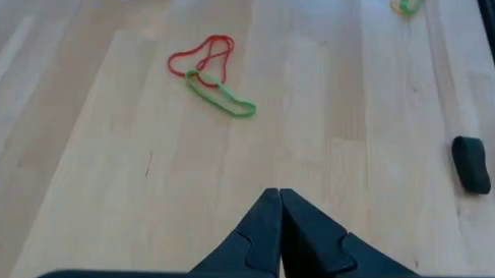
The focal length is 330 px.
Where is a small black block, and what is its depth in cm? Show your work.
Pixel: (469, 152)
Edge pixels: (465, 137), (476, 193)
Size in pixels = √((476 − 465)² + (193 − 137)²) = 57 px
Physical size ≈ 5.9 cm
Depth = focal length × physical size / size in pixels = 330 × 5.9 / 57 = 34.2 cm
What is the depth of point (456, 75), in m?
0.410
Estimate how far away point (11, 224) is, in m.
0.255
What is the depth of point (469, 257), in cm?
30.6
